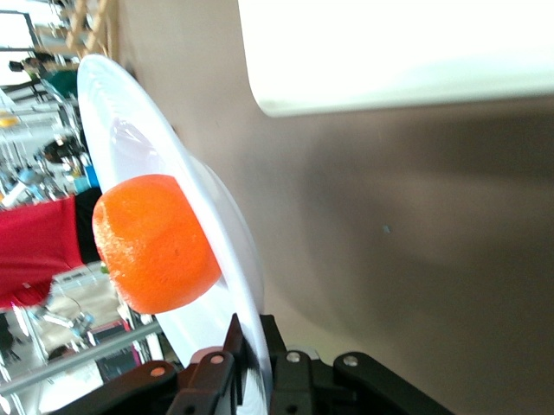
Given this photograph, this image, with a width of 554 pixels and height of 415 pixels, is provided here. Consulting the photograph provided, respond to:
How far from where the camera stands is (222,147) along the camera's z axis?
0.43m

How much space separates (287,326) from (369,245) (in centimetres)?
20.0

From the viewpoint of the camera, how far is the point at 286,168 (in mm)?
318

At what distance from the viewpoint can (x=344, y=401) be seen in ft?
0.34

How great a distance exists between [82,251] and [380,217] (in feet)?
3.52

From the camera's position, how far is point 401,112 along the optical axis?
0.20m

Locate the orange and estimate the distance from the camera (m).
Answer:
(157, 242), 0.158 m

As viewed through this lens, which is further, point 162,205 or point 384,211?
point 384,211

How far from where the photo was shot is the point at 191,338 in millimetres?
243

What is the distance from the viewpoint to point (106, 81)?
154mm

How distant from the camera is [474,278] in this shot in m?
0.18

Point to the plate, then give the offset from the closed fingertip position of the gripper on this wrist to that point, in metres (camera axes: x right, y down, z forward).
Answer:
(112, 95), offset (-0.071, -0.116, 0.000)

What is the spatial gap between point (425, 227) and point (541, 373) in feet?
0.30

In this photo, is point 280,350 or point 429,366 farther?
point 429,366

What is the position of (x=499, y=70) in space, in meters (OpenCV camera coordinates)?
(0.097, -0.061, 0.146)

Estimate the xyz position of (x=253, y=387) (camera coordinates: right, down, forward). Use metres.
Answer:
(-0.011, 0.073, 0.136)

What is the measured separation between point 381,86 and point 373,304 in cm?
16.0

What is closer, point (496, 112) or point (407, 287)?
point (496, 112)

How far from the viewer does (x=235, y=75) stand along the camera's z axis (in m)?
0.36
